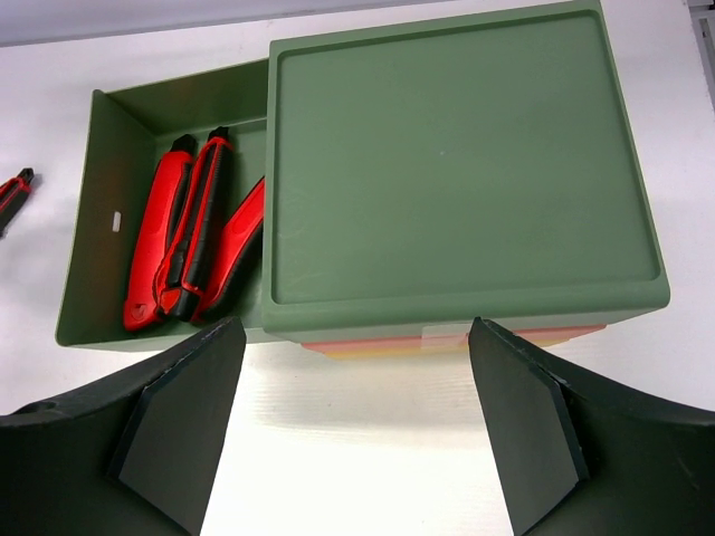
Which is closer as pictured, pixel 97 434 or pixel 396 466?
pixel 97 434

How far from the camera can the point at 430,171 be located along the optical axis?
0.240m

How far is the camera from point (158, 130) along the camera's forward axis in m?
0.352

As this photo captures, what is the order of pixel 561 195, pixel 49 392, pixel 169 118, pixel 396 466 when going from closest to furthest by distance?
pixel 561 195 → pixel 169 118 → pixel 396 466 → pixel 49 392

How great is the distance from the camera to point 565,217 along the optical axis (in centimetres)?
22.1

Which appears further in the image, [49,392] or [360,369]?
[49,392]

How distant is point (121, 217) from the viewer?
1.022ft

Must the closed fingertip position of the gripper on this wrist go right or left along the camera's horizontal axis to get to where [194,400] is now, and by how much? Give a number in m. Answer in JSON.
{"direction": "left", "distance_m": 0.039}

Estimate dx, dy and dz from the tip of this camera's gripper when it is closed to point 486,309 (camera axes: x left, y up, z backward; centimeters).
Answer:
(-6.5, -0.1, -6.6)

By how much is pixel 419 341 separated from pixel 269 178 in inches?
5.84

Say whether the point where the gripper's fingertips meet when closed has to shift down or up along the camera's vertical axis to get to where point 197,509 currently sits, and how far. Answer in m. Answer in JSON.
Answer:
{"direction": "down", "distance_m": 0.039}

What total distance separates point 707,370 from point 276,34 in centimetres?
59.1

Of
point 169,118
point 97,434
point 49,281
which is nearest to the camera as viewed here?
point 97,434

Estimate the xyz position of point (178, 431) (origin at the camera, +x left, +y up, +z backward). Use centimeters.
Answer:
(3.9, -3.7, -9.7)

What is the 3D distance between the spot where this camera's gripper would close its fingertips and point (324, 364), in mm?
296

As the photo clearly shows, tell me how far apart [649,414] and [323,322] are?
0.560 feet

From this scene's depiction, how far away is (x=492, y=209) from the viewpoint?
22.9 centimetres

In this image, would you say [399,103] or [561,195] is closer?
[561,195]

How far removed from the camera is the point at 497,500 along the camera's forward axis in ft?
1.247

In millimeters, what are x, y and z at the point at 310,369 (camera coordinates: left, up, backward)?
(43, -101, -434)

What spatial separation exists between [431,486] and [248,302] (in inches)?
9.34

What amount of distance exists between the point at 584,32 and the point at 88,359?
525mm

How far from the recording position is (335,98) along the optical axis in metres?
0.261

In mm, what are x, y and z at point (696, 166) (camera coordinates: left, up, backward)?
(-345, 100, -438)

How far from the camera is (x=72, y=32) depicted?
24.08 inches

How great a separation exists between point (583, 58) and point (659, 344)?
0.285 metres

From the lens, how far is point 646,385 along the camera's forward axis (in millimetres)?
389
